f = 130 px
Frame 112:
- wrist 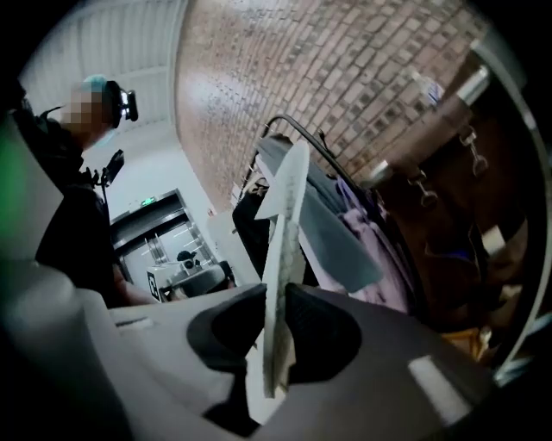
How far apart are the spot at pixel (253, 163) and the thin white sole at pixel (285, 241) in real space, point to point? 30.5 inches.
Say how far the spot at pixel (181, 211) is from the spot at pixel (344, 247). 120.1 inches.
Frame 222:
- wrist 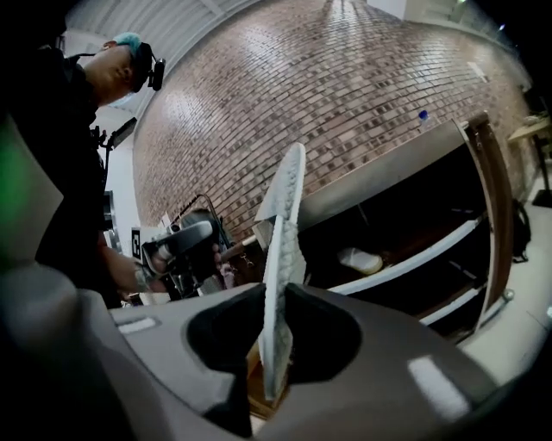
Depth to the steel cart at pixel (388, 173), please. 9.7 inches.
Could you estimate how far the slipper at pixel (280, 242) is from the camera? 4.1 inches.
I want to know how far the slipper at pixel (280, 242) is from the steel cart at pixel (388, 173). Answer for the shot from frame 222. 12.8 inches.
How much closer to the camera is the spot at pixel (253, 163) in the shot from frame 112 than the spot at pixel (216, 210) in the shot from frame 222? 12.7 inches.
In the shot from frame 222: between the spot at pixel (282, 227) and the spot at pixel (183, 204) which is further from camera The spot at pixel (183, 204).
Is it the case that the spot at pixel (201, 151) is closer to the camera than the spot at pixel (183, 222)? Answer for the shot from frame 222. No.
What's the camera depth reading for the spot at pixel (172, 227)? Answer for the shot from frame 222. 8.6 inches.
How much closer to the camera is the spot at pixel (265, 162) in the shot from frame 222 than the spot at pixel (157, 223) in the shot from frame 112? 48.0 inches.
